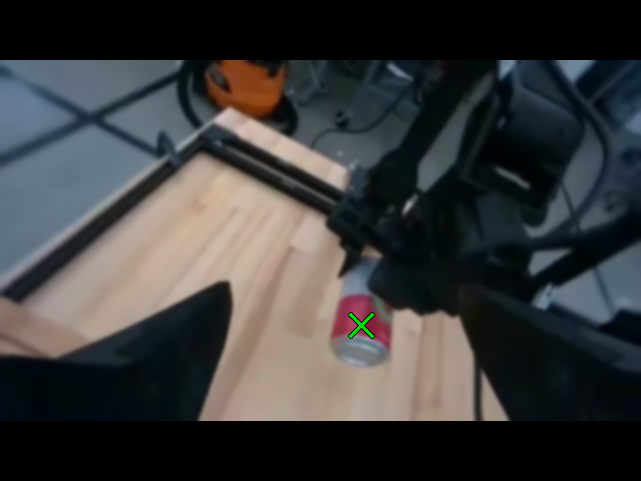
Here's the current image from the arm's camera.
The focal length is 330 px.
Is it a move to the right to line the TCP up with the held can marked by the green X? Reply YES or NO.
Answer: YES
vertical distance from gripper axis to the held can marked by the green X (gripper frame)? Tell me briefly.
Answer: Shift 0.139 m down to line up.
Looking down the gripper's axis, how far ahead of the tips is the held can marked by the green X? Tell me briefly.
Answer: Approximately 0.190 m.
